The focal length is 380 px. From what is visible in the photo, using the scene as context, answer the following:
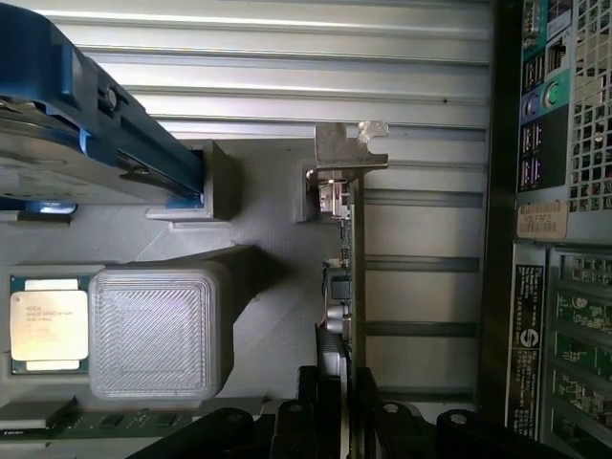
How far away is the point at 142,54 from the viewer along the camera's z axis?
22.6cm

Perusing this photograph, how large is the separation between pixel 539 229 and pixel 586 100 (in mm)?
61

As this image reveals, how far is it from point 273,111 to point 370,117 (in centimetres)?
5.9

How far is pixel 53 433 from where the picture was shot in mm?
193

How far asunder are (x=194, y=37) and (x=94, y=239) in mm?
135

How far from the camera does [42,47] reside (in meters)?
0.07

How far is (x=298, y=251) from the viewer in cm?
22.2

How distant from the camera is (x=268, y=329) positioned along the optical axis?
0.724 feet

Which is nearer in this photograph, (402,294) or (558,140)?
(558,140)

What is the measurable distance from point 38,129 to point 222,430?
0.08 meters

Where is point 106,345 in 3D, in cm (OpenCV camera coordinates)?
(-4.2, 2.4, 7.9)

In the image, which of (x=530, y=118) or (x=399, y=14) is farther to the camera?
(x=399, y=14)

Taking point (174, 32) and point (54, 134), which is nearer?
point (54, 134)

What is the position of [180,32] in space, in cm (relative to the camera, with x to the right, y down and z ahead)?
(-7.6, -12.2, 22.7)

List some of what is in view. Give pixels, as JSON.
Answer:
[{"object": "gpu", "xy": [351, 229]}]

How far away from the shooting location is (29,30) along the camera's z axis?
65mm

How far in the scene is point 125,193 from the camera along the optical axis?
17.1cm

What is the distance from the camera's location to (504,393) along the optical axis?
0.21 meters
